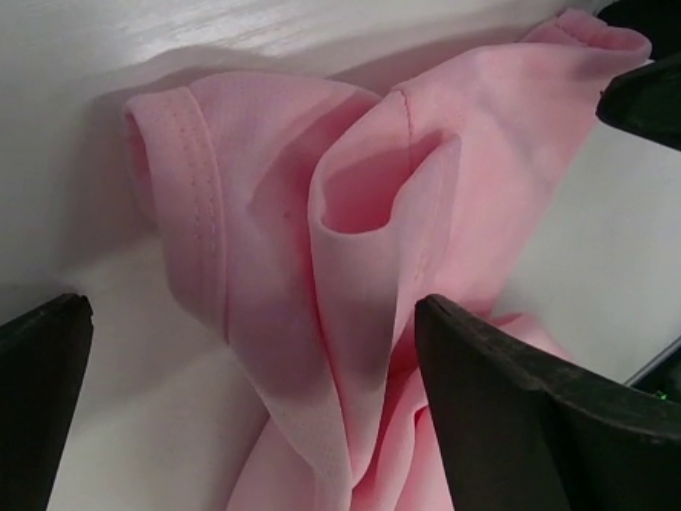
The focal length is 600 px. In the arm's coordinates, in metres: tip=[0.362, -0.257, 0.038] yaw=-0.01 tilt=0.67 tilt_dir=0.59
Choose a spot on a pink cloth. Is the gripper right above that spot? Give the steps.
Pink cloth: pixel (317, 204)
Going straight down, the gripper lands at: (248, 300)
Gap right in the image ≈ 0.008 m
Gap up in the image ≈ 0.032 m
Image right, in the arm's axes = (cos(yaw), sin(yaw)) = (cos(-0.01), sin(-0.01)) = (1.000, -0.010)
Image up, in the arm's axes = (-sin(yaw), cos(yaw)) = (0.010, 1.000)
Move = gap right · image right + gap up · image up = 0.008 · (1.000, -0.010) + 0.032 · (0.010, 1.000) = (0.008, 0.032) m
Target = tip + move = (0.362, -0.257) + (0.008, 0.032) = (0.370, -0.225) m
Distance to move = √(0.008² + 0.032²) = 0.033 m
Lined up (within 0.02 m)? 0.033 ≥ 0.02, so no
